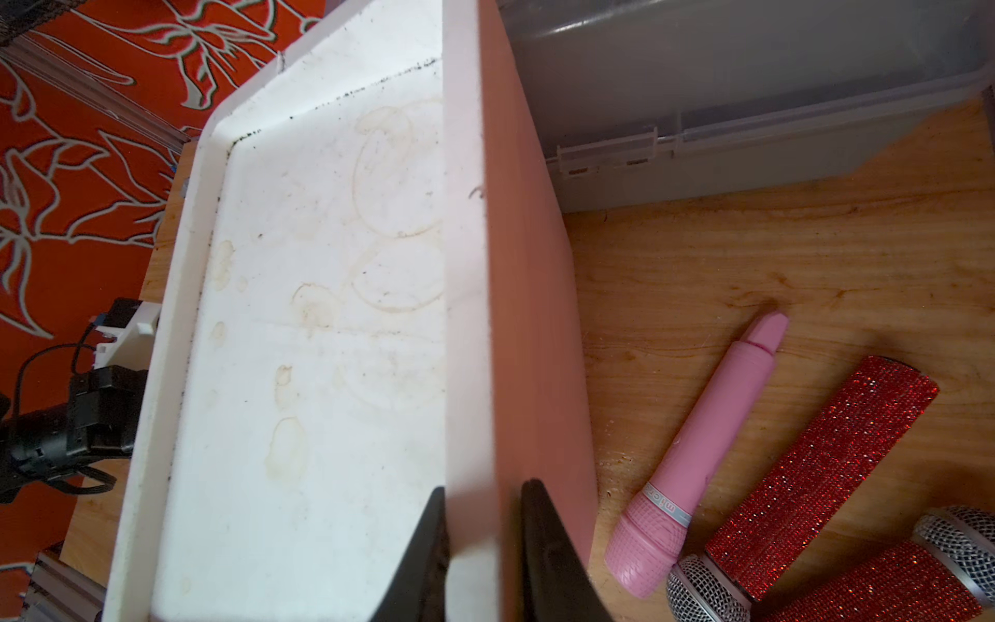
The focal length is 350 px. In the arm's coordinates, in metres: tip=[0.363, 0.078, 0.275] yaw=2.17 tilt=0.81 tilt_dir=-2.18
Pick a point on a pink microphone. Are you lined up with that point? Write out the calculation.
Pink microphone: at (651, 529)
Spot straight below the gripper: (492, 502)
Offset right in the picture ≈ 0.047 m
Offset up in the picture ≈ -0.057 m
Picture right, in the arm's axes = (cos(yaw), sin(yaw)) = (cos(2.17), sin(2.17)) = (-0.564, 0.826)
Picture up, in the arm's axes = (-sin(yaw), cos(yaw)) = (-0.826, -0.564)
Move = offset right * picture right + offset up * picture up = 0.047 * (-0.564, 0.826) + (-0.057) * (-0.826, -0.564) = (0.021, 0.071) m
New position = tip + move = (0.363, 0.078) + (0.021, 0.071) = (0.384, 0.149) m
Length of the move = sqrt(0.021^2 + 0.071^2) = 0.074 m
Lined up (within 0.02 m)? 0.074 >= 0.02, so no
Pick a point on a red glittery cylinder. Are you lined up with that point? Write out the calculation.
Red glittery cylinder: at (886, 394)
Spot straight below the gripper: (492, 502)
Offset right in the picture ≈ 0.206 m
Offset up in the picture ≈ 0.036 m
Picture right, in the arm's axes = (cos(yaw), sin(yaw)) = (cos(2.17), sin(2.17)) = (-0.564, 0.826)
Picture up, in the arm's axes = (-sin(yaw), cos(yaw)) = (-0.826, -0.564)
Move = offset right * picture right + offset up * picture up = 0.206 * (-0.564, 0.826) + 0.036 * (-0.826, -0.564) = (-0.146, 0.150) m
New position = tip + move = (0.363, 0.078) + (-0.146, 0.150) = (0.217, 0.228) m
Length of the move = sqrt((-0.146)^2 + 0.150^2) = 0.209 m
Lined up (within 0.02 m)? 0.209 >= 0.02, so no
